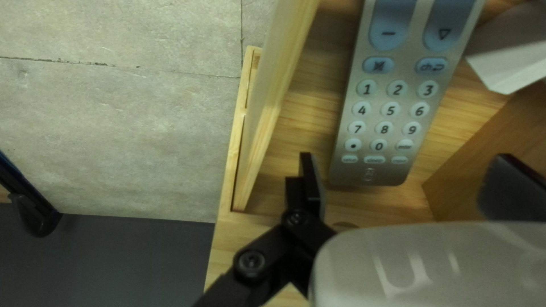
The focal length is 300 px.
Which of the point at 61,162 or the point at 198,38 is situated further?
the point at 61,162

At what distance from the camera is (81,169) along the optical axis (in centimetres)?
40.7

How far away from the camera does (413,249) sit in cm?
7.5

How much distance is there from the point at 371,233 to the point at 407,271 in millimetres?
13

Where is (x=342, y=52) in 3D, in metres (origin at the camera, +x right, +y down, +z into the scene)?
(0.035, -0.052, 0.155)

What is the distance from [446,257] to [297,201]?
0.194ft

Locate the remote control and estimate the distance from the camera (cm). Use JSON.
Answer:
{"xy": [395, 79], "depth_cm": 14.3}

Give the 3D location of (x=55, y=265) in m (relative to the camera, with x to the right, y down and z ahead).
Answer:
(-0.347, 0.177, 0.485)

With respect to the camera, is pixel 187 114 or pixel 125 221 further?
pixel 125 221

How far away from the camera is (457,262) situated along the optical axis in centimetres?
7.0

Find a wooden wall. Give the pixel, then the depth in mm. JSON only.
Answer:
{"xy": [270, 114], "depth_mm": 113}

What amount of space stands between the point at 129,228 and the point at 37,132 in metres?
0.227

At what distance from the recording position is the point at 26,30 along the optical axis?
0.252 metres

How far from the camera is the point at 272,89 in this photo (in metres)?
0.107

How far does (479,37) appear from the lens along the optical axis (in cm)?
14.1

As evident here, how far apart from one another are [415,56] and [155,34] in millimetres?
205

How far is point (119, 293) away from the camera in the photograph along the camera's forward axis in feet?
1.551

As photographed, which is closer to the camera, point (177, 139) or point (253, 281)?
point (253, 281)

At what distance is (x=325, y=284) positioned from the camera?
7.0 centimetres
